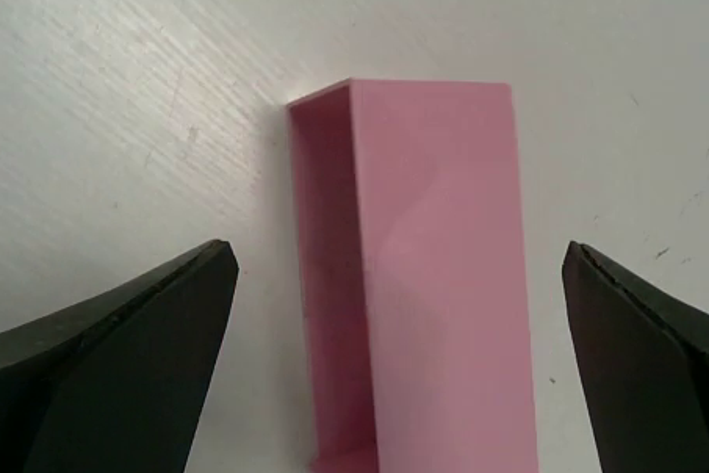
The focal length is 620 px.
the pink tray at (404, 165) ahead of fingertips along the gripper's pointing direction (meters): 0.06
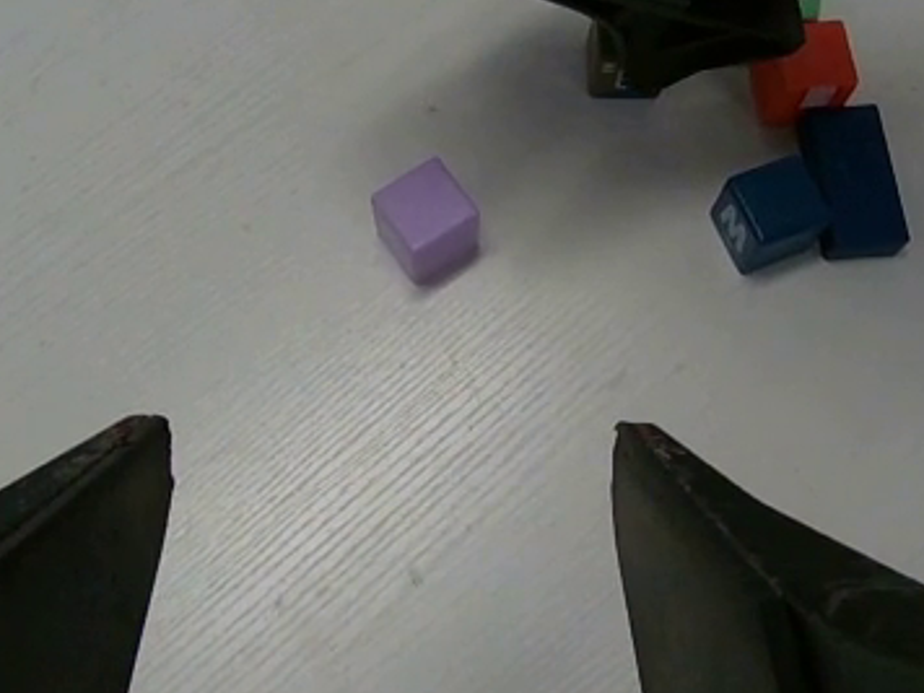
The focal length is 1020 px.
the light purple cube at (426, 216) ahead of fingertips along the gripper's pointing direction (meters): 0.19
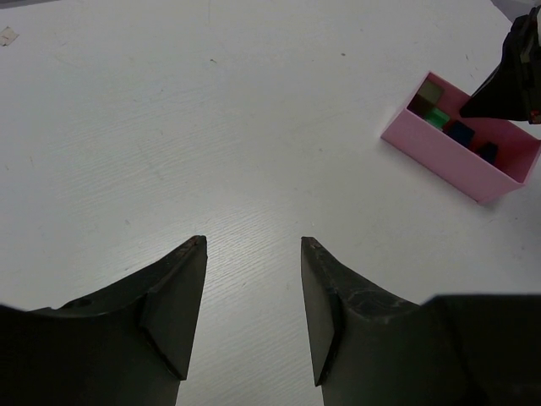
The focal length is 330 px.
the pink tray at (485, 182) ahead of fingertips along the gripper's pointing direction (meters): 0.21
